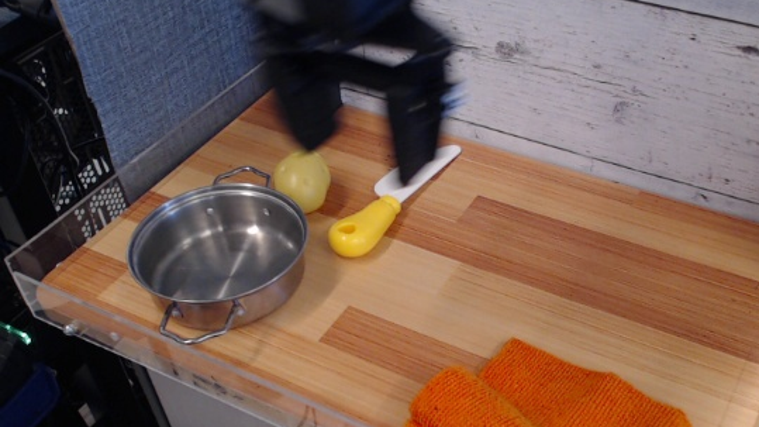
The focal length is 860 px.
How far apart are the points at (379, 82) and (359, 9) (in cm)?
3.2
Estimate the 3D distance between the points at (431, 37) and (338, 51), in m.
0.052
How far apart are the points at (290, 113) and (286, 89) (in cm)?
1.4
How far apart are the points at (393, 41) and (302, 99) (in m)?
0.068
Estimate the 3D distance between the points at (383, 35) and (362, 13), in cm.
1.1
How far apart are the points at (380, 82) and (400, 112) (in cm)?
1.9
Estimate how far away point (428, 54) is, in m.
0.319
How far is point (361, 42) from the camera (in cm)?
32.9
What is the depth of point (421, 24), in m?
0.332
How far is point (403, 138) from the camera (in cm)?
34.8
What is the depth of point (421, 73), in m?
0.331
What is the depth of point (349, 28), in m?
0.327
